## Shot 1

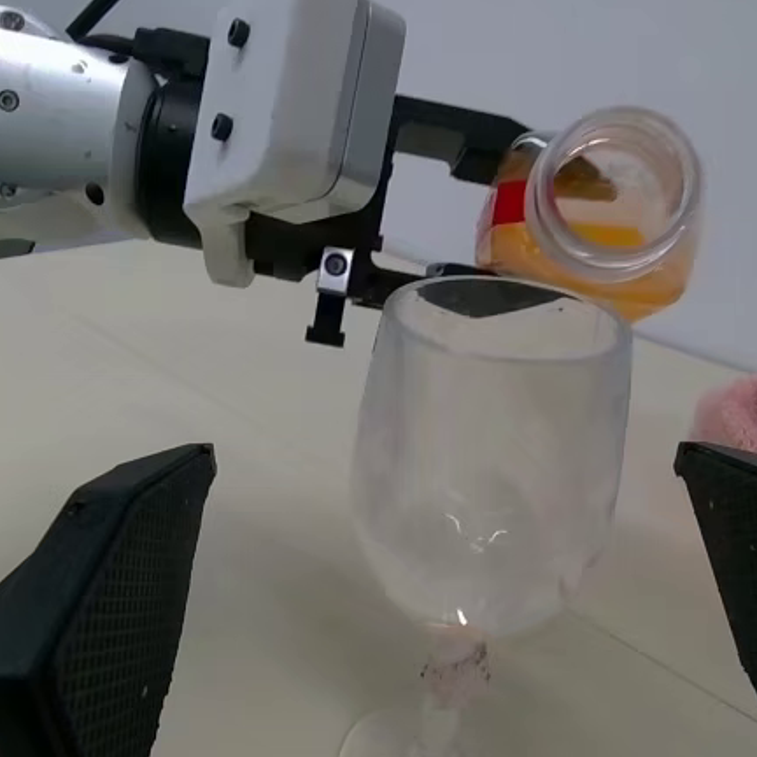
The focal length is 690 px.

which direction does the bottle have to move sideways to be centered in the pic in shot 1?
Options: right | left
left
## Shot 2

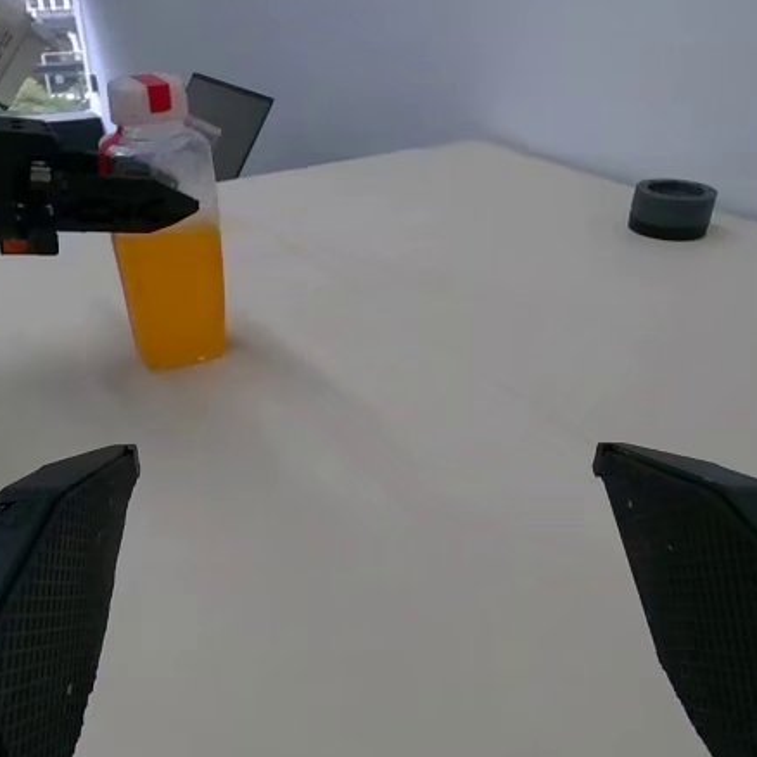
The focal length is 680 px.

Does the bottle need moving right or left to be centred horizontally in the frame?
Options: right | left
right
